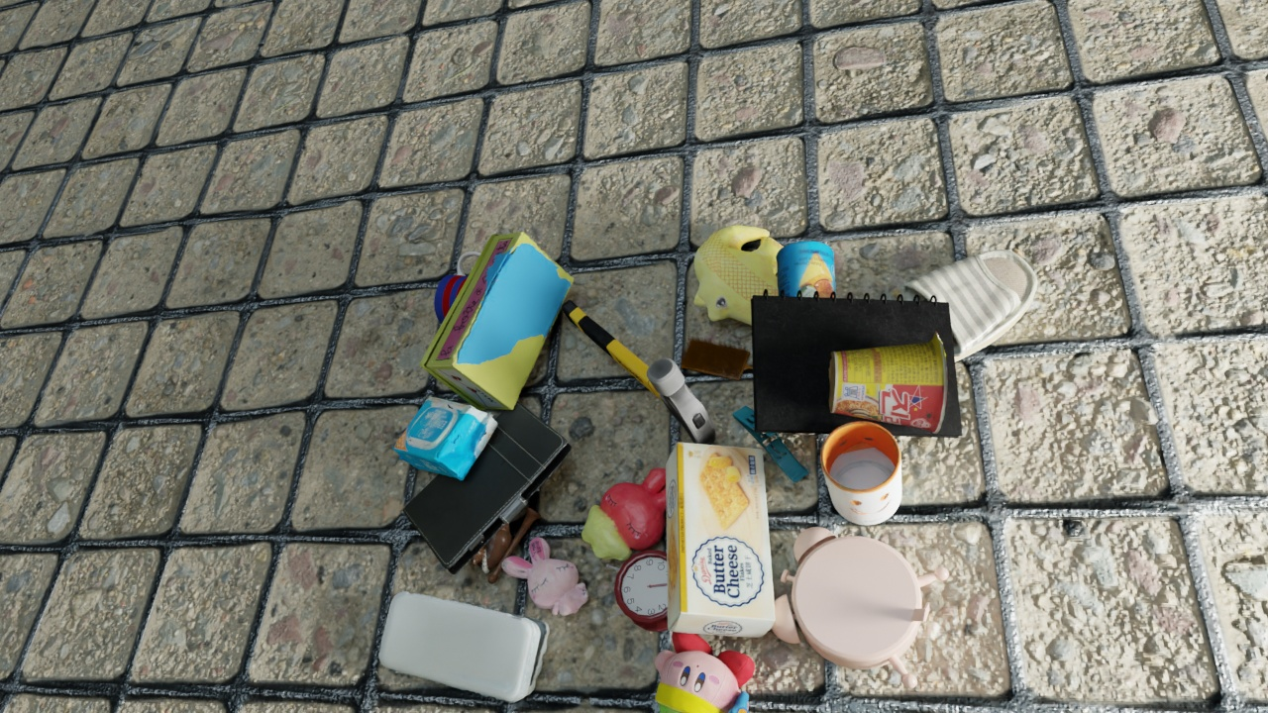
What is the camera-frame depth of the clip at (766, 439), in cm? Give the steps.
Opposite edges: (740, 408), (803, 479)
True size parallel to the image plane ≈ 11.3 cm
Size in pixels = √((803 - 740)² + (479 - 408)²) = 95 px
Focal length ≈ 910 px
Depth = focal length · true size / size in pixels = 910 · 11.3 / 95 = 108.2 cm
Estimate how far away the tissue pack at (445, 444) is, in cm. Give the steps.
Opposite edges: (466, 404), (427, 472)
True size parallel to the image plane ≈ 10.1 cm
Size in pixels = √((466 - 427)² + (472 - 404)²) = 78 px
Depth = focal length · true size / size in pixels = 910 · 10.1 / 78 = 117.8 cm
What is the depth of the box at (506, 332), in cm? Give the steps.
Opposite edges: (537, 244), (458, 395)
True size parallel to the image plane ≈ 23.0 cm
Size in pixels = √((537 - 458)² + (395 - 244)²) = 170 px
Depth = focal length · true size / size in pixels = 910 · 23.0 / 170 = 123.1 cm
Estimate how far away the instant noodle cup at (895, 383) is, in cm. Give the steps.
Opposite edges: (829, 384), (946, 384)
True size parallel to the image plane ≈ 12.6 cm
Size in pixels = 946 - 829 = 117 px
Depth = focal length · true size / size in pixels = 910 · 12.6 / 117 = 98.0 cm
